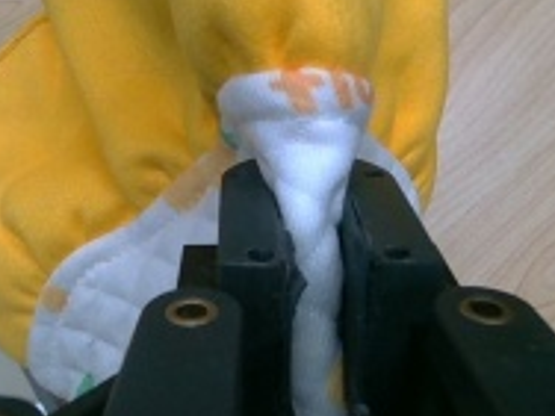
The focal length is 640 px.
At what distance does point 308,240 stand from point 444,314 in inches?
0.83

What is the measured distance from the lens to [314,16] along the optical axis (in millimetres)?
85

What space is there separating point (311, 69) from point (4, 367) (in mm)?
237

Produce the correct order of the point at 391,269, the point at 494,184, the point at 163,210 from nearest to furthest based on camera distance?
the point at 391,269
the point at 163,210
the point at 494,184

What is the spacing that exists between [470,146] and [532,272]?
6.6 cm

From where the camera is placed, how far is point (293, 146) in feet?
0.284

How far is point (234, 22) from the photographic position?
0.273 ft

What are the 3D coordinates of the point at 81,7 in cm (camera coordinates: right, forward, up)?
(-4.4, 13.7, 4.4)

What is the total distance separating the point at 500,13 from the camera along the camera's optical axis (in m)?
0.344

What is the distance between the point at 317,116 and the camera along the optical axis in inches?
3.36

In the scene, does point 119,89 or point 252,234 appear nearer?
point 252,234

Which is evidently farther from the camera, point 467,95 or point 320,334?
point 467,95

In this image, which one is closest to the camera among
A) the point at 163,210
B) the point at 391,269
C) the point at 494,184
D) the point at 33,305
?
the point at 391,269

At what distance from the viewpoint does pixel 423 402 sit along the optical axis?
0.081 meters

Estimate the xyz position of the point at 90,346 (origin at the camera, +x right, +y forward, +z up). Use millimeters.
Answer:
(-43, 146, -32)

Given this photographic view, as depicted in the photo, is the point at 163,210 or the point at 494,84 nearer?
the point at 163,210

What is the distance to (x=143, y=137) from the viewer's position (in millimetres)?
132

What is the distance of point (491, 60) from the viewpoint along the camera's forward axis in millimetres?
333

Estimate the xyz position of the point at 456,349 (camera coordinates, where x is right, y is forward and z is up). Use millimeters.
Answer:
(18, 68, -15)

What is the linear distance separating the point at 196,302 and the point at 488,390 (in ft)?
0.104

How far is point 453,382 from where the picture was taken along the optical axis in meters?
0.068

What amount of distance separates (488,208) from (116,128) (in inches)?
8.61

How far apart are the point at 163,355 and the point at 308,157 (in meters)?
0.034
